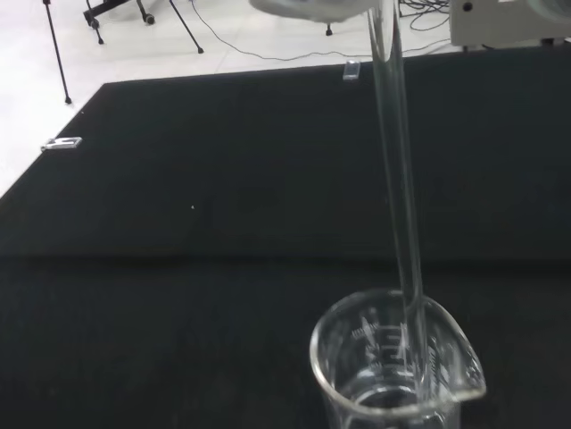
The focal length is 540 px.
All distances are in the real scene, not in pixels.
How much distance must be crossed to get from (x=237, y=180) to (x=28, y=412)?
259 mm

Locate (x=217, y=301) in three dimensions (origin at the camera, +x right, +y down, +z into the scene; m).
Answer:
(-0.053, 0.065, 0.409)

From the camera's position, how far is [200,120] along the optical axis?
628mm

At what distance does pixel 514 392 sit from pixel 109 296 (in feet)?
0.977

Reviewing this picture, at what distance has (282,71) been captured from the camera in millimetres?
687

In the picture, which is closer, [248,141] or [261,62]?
[248,141]

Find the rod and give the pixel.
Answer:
(397, 179)

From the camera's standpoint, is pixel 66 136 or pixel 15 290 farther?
pixel 66 136

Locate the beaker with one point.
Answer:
[397, 371]

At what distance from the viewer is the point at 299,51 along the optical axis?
7.872 feet

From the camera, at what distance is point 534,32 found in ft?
6.347

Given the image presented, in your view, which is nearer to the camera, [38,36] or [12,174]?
[12,174]

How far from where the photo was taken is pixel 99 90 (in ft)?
2.412

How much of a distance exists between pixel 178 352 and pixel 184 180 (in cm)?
20.9

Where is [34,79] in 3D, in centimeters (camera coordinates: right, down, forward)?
(-125.2, -66.8, 271.5)

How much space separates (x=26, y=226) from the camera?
52.6 cm

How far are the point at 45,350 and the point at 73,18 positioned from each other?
3359 mm

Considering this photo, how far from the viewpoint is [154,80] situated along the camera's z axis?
2.395 ft

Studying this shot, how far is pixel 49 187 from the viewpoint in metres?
0.572
